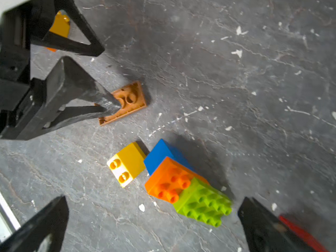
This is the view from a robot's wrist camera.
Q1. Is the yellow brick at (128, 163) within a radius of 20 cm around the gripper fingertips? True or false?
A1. true

